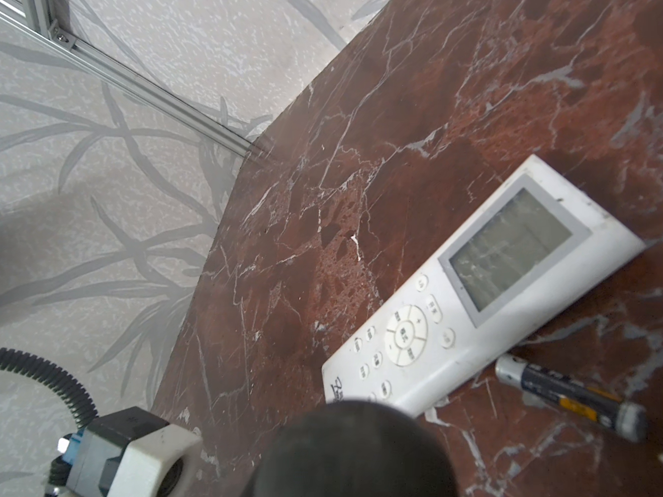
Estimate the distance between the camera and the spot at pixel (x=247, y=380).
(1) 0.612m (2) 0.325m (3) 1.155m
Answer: (2)
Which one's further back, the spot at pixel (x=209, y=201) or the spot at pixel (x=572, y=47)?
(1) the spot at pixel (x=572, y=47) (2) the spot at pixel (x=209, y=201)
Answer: (2)
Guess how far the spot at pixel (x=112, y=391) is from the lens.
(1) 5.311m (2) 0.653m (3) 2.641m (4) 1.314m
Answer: (2)
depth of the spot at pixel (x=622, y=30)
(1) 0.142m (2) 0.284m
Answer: (1)
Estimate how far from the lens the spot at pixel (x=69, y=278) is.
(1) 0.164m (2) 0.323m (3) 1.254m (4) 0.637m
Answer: (4)
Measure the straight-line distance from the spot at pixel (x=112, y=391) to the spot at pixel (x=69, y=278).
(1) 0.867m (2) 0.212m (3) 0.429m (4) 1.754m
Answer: (2)
